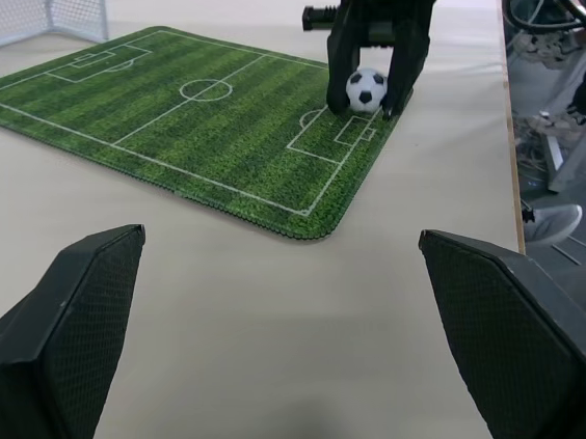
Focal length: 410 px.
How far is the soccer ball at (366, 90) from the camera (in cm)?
23.4
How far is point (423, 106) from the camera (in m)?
0.270
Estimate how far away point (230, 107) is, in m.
0.244
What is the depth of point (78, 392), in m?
0.065
